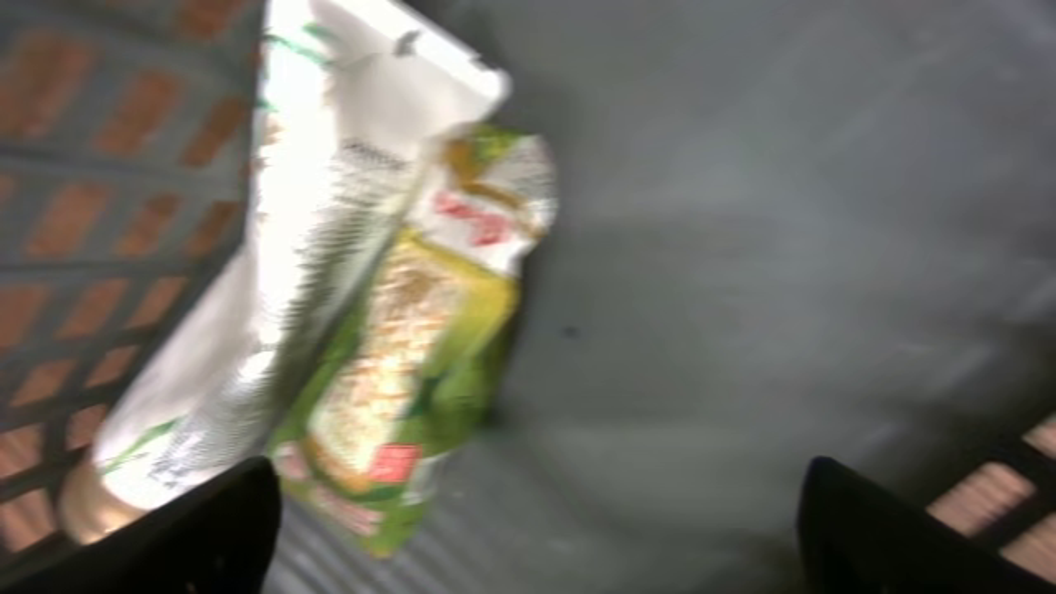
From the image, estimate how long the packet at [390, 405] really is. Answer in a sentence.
The length of the packet at [390, 405] is about 135 mm.

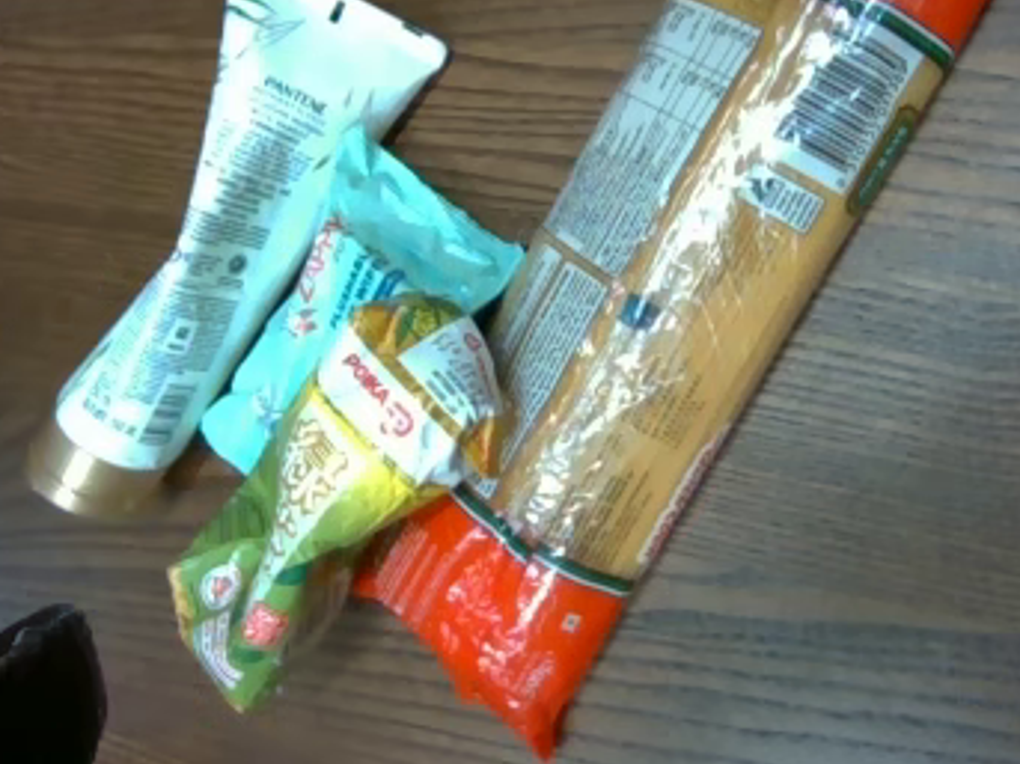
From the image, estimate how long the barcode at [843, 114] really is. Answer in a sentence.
The length of the barcode at [843, 114] is about 41 mm.

